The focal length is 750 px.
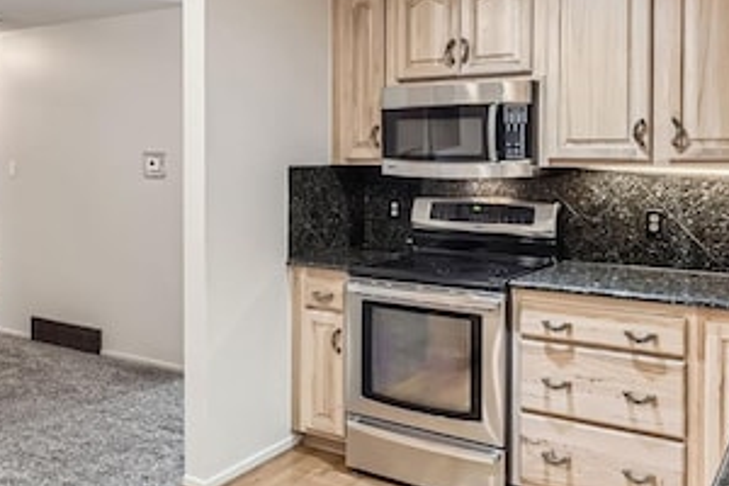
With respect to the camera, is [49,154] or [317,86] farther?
[49,154]

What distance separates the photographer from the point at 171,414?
4207mm

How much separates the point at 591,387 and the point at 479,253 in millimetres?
871

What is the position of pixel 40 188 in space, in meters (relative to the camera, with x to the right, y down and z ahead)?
(-2.40, -0.43, 5.72)

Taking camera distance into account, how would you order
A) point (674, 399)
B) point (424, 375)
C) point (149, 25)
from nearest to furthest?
point (674, 399) → point (424, 375) → point (149, 25)

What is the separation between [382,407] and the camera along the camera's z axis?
10.9 ft

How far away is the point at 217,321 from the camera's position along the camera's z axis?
10.6 ft

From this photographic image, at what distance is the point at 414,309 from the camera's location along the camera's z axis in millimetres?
3151

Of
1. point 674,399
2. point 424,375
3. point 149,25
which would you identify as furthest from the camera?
point 149,25

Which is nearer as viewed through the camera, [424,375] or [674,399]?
[674,399]

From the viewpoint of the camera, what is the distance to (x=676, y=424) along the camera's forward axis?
2.69 meters

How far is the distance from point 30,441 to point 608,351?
276 centimetres

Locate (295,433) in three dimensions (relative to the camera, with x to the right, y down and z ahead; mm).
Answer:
(-316, 883, 3735)

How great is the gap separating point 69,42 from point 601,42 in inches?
158

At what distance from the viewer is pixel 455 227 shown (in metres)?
3.53

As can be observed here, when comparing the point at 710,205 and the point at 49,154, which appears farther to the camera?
the point at 49,154

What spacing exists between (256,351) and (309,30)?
1.52 metres

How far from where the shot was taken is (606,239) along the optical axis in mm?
3263

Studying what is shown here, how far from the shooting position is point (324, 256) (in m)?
3.61

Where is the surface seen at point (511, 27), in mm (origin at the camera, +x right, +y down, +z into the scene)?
(642, -936, 3115)

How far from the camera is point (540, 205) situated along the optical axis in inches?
132

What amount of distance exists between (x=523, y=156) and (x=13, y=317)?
14.9 ft

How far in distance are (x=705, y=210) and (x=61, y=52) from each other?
4.54 meters
